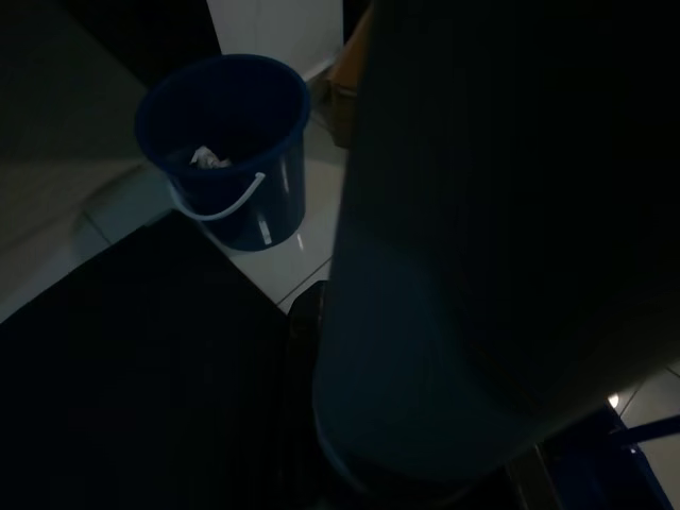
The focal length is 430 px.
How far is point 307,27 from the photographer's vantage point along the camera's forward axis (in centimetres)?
93.4

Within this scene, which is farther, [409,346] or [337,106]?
[337,106]

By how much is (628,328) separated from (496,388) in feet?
0.07

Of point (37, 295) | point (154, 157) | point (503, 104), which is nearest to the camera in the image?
point (503, 104)

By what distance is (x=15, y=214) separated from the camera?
0.94m

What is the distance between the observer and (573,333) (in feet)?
0.21

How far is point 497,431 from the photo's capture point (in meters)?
0.07

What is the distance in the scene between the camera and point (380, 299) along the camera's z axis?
63 millimetres

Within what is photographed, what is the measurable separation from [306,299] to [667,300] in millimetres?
67

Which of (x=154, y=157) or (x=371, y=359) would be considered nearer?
(x=371, y=359)

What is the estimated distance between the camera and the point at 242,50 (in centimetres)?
85.4

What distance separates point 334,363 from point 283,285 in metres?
0.80

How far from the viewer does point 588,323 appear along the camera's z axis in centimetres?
6.4

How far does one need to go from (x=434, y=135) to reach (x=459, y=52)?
0.01 meters

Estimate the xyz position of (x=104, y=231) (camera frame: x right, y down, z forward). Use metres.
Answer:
(-0.510, -0.051, 0.920)

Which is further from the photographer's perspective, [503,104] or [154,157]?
[154,157]

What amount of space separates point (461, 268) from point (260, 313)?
2.620ft

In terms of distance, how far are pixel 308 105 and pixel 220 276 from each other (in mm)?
381

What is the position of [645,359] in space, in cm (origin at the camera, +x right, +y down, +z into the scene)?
(4.8, 1.7, 6.7)

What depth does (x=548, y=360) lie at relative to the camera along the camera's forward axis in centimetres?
6.5

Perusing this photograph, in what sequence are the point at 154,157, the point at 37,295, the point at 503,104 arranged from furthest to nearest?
the point at 37,295, the point at 154,157, the point at 503,104

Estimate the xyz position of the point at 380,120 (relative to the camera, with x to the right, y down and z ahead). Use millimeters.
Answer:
(6, -20, 63)

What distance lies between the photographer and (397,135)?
0.195 feet
